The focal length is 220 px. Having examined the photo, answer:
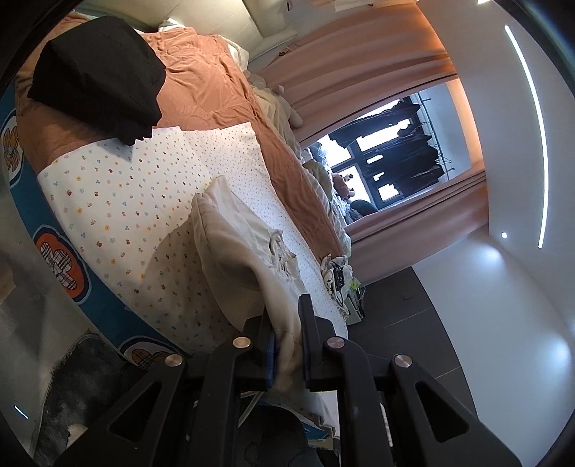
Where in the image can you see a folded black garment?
(96,72)

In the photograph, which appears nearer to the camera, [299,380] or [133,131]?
[299,380]

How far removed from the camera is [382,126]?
6.188ft

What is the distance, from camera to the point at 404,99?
178.2 centimetres

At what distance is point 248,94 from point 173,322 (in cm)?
101.8

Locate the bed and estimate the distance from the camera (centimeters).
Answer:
(119, 215), 23.8 centimeters

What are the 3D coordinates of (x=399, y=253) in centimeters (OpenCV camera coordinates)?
(117.4, 11.0, 205.8)

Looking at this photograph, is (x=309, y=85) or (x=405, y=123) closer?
(x=309, y=85)

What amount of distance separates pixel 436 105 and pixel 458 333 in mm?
2321

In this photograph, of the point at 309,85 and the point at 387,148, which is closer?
the point at 309,85

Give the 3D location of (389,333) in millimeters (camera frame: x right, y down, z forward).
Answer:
(942, 834, 1727)

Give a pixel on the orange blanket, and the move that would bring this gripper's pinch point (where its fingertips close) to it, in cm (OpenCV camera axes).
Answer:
[208, 86], offset (-29.4, -63.1, 50.9)

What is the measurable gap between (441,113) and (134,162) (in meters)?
2.719

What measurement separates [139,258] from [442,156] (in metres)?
2.929

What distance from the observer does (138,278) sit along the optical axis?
242 mm

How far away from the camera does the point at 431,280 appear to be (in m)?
1.914

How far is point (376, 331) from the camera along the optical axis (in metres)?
1.821

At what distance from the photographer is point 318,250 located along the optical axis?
1.290 metres

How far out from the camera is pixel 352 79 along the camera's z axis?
138.6cm

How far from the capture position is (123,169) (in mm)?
265
